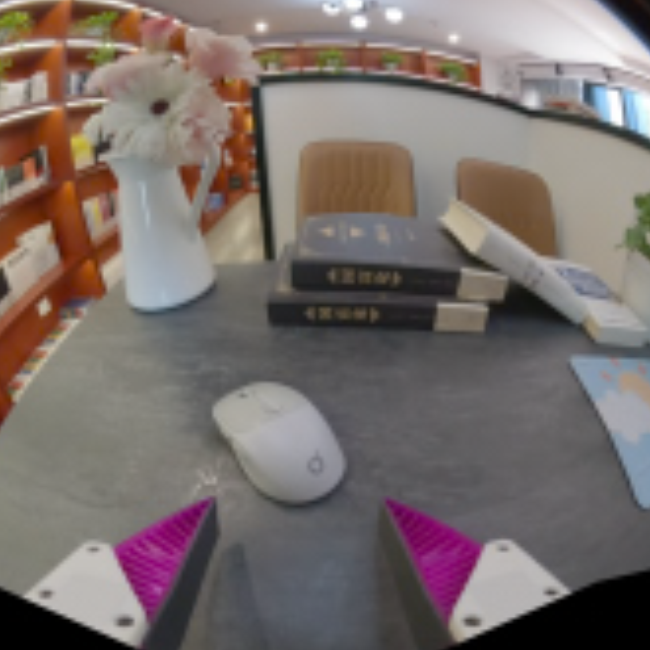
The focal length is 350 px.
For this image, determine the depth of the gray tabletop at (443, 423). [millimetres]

Close to 252 mm.

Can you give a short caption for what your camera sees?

A gripper reaches toward a white computer mouse on a gray table with books and a pitcher of flowers.

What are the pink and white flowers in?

The flowers are in a white pitcher with a handle.

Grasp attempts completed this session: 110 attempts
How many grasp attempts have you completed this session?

I have completed 110 grasp attempts this session.

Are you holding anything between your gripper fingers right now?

No, nothing is held.

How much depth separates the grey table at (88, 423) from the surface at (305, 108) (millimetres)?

Looks like 887 mm.

